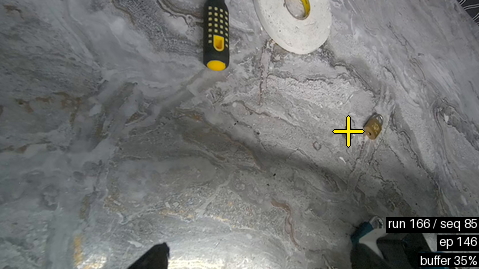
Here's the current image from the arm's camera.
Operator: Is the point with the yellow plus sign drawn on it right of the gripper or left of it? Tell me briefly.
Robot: Hmm, right.
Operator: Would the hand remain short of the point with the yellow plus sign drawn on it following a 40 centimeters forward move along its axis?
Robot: no
